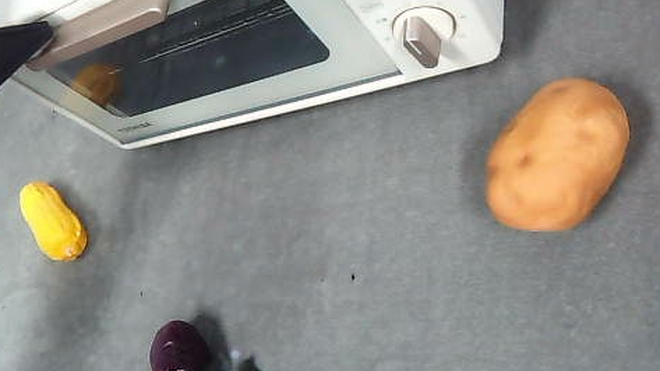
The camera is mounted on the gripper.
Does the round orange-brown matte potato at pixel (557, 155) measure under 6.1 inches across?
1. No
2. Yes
2
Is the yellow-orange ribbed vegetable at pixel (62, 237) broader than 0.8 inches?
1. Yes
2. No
1
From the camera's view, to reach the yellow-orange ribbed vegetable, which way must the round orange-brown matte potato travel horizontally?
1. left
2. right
1
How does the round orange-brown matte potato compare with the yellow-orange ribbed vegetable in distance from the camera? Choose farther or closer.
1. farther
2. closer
2
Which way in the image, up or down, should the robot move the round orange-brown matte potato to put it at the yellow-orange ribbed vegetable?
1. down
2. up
1
